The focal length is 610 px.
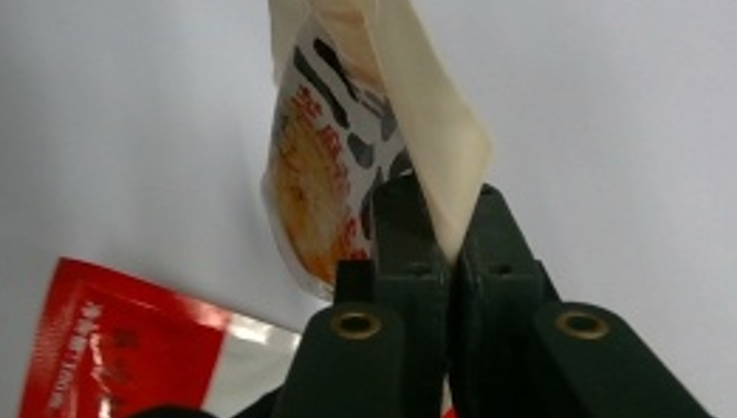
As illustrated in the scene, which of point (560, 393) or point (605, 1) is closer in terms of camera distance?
point (560, 393)

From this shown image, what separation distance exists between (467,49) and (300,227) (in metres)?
0.191

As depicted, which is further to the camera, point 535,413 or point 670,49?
point 670,49

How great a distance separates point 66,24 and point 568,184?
0.245m

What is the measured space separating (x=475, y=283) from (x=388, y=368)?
2.0cm

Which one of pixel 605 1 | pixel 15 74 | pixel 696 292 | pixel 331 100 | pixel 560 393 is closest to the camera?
pixel 560 393

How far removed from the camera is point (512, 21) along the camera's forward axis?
321mm

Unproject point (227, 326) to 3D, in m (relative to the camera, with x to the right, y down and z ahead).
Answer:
(-0.055, 0.046, 0.243)

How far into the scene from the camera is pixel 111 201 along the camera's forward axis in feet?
0.821

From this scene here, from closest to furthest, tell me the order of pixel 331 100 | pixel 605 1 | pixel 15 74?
pixel 331 100
pixel 15 74
pixel 605 1

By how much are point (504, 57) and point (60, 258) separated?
0.225 meters

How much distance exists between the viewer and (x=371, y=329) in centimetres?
7.2

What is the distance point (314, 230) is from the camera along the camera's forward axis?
147 mm

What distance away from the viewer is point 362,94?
0.099 metres

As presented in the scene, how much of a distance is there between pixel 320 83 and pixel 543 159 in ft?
0.715

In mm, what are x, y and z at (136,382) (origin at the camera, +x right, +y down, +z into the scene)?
(-82, 62, 221)

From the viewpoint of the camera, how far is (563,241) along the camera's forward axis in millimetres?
298

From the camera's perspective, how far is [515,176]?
0.300 m

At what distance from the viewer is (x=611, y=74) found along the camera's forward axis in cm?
32.9

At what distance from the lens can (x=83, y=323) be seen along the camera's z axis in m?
0.221

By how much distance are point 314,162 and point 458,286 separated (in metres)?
0.056

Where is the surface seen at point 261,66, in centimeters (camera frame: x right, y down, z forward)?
(-4.9, -6.6, 28.0)

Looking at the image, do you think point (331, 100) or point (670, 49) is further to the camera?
point (670, 49)
